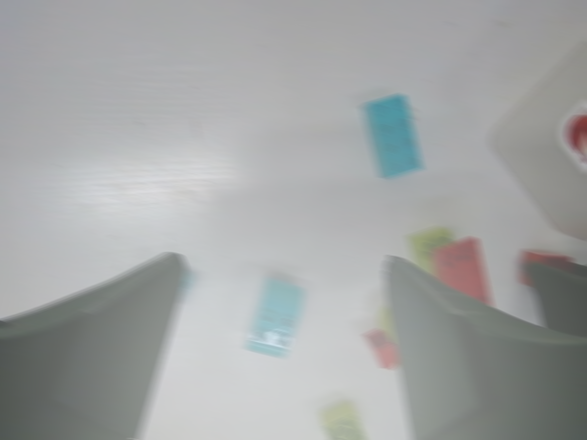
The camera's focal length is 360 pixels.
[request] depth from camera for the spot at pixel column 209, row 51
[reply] ~28.6 centimetres
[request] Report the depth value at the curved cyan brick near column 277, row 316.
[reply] ~28.2 centimetres
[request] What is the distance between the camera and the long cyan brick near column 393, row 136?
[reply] ~29.2 centimetres
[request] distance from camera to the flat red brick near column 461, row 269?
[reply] ~27.4 centimetres
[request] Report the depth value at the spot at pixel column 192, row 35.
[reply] ~28.3 centimetres
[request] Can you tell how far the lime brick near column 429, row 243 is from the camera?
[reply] ~30.6 centimetres
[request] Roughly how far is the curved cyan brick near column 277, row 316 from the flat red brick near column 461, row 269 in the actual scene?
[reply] ~14.6 centimetres
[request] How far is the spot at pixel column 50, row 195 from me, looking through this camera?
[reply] ~28.7 centimetres
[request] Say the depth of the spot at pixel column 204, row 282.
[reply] ~31.0 centimetres
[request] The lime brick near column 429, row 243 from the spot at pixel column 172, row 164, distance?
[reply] ~22.5 centimetres
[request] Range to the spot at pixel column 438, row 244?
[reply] ~30.8 centimetres
